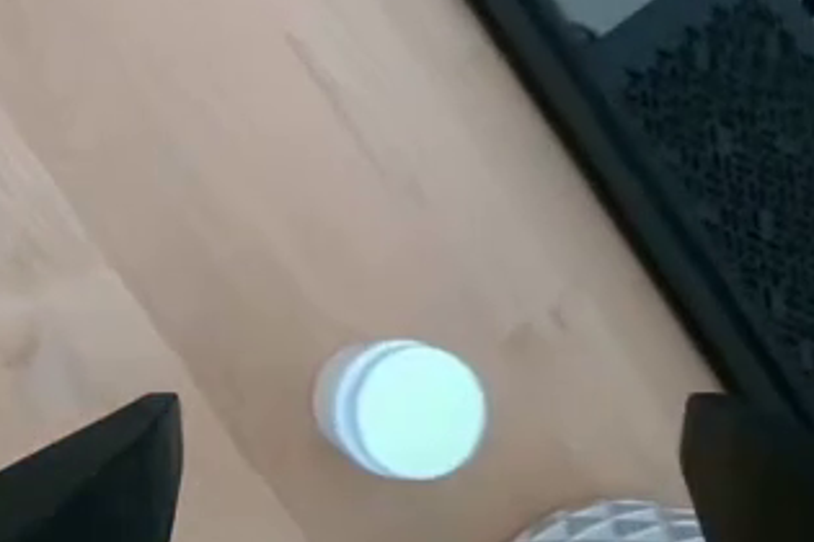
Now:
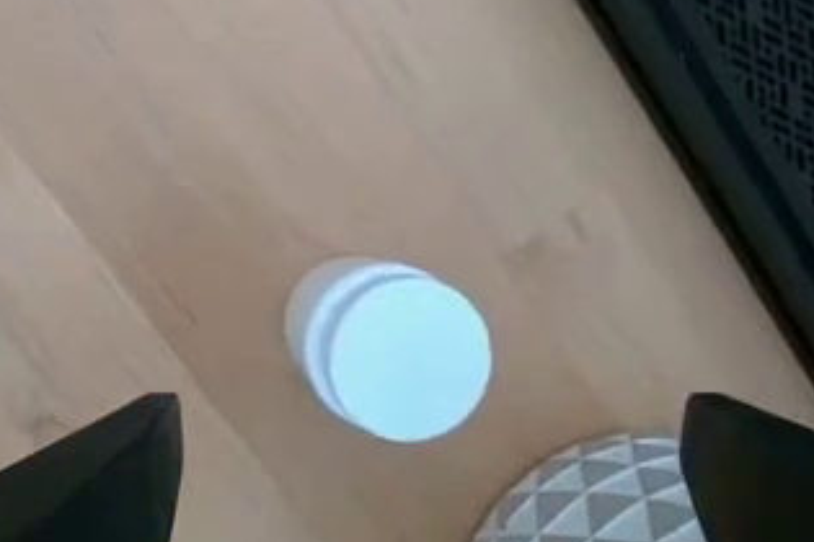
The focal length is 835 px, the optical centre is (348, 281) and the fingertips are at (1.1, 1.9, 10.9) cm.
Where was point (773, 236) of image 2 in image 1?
[732, 340]
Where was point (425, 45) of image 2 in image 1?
[432, 170]
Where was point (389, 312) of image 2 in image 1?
[403, 370]
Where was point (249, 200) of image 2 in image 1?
[286, 291]
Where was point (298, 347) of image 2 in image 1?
[326, 410]
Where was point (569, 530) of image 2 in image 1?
out of view
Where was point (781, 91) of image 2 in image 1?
[753, 216]
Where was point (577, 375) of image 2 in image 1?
[563, 445]
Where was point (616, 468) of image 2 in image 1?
[595, 521]
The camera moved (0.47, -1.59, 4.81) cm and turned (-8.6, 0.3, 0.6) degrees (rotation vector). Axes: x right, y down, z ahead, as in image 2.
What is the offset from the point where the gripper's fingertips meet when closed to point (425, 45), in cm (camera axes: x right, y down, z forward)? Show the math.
Match in image 1: (432, 170)
Lens distortion: small
With the camera's turn undone = (432, 170) rotated by (8.6, -0.3, -0.6) degrees = (428, 38)
Disparity in y = 38 − 45 = -7 px, too small to triangulate
Depth by eye ≈ 24.2 cm
Right of the camera = (x − centre x) × depth ÷ focal length = (425 − 348) × 24.2 ÷ 835 = 2.2 cm
Down from the camera = (y − centre y) × depth ÷ focal length = (45 − 281) × 24.2 ÷ 835 = -6.8 cm
Offset = (right, down, depth) − fingertips = (2.2, -6.8, 24.2) − (1.1, 1.9, 10.9) = (1.1, -8.7, 13.3) cm
Would the fingertips close on that exact spot? no
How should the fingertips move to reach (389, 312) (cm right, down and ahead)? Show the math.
Match in image 1: (403, 370)
Lens distortion: small
With the camera's turn undone = (403, 370) rotated by (8.6, -0.3, -0.6) degrees = (399, 244)
Disparity in y = 244 − 312 = -68 px
Pixels from centre = 244 − 281 = -37 px
Depth = (focal length × move down − pixels from centre × move ahead) ÷ disparity = (835 × (-1.59) − (-37) × 4.81) ÷ (-68) = (-1327.65 − (-177.97)) ÷ (-68) = -1149.68 ÷ (-68) = 16.9 cm
Right of the camera = (x − centre x) × depth ÷ focal length = (389 − 348) × 16.9 ÷ 835 = 0.8 cm
Down from the camera = (y − centre y) × depth ÷ focal length = (312 − 281) × 16.9 ÷ 835 = 0.6 cm
Offset = (right, down, depth) − fingertips = (0.8, 0.6, 16.9) − (1.1, 1.9, 10.9) = (-0.3, -1.3, 6.0) cm
Would the fingertips close on that exact spot? no
